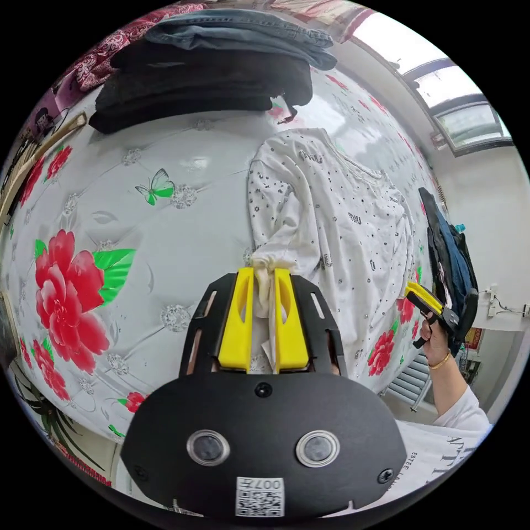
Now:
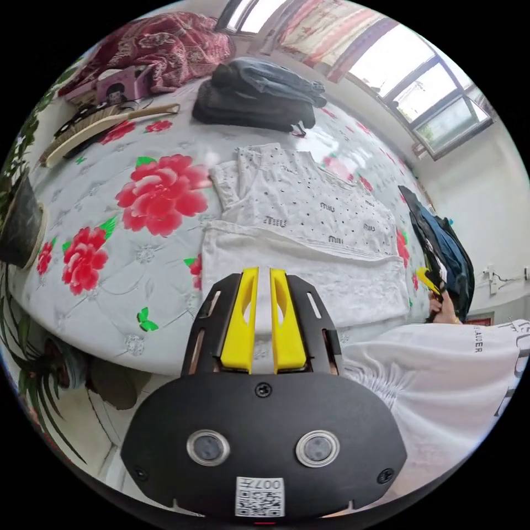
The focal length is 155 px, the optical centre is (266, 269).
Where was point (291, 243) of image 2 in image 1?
hidden
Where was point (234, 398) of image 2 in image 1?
on the gripper
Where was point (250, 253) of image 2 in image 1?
hidden
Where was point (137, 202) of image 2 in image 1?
[53, 324]
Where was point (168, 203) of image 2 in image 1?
[74, 331]
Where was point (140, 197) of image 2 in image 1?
[52, 316]
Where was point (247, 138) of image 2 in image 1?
[169, 145]
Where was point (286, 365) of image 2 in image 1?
on the gripper
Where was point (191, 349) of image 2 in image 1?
on the gripper
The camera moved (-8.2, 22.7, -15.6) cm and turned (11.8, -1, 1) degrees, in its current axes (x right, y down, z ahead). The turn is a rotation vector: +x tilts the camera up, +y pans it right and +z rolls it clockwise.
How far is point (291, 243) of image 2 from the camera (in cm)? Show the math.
Match in image 1: hidden, so can't triangulate
Depth by eye ≈ 29.8 cm
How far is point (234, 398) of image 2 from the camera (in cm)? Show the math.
Match in image 1: it moves with the camera, so can't triangulate
Depth by eye ≈ 4.2 cm
